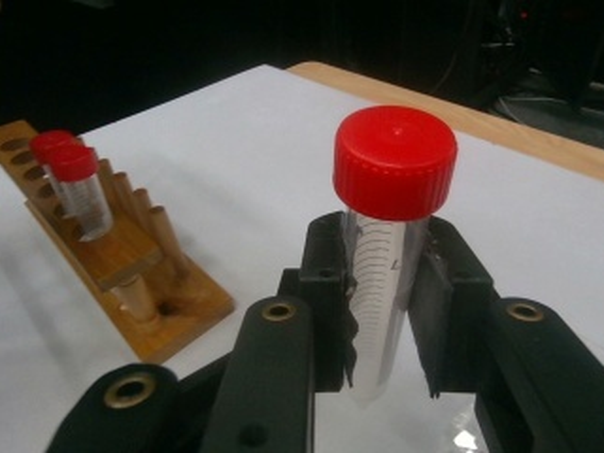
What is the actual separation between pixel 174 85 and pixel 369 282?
120.6 centimetres

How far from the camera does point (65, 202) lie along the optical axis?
23.8cm

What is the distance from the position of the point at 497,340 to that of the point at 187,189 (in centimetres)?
38.5

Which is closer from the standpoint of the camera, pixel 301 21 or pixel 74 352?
pixel 74 352

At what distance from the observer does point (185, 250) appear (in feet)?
1.149

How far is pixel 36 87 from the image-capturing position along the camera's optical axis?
2.887 ft

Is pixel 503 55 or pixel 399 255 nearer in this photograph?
pixel 399 255

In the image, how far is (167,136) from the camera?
1.653ft

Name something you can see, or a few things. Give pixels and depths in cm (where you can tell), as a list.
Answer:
- clear plastic tube (382, 302)
- wooden rack (125, 255): 22.5 cm
- ribbed red screw cap (395, 161): 5.6 cm

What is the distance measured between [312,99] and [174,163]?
0.669 feet

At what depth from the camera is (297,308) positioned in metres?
0.071

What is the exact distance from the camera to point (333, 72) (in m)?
0.659

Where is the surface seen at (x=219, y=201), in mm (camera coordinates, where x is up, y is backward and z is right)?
(24, -399, -77)

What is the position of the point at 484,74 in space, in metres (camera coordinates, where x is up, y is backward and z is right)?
(0.643, -1.667, 0.772)

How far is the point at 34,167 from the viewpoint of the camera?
0.304 meters

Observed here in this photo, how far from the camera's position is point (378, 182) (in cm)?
5.8

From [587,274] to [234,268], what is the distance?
26.6 cm
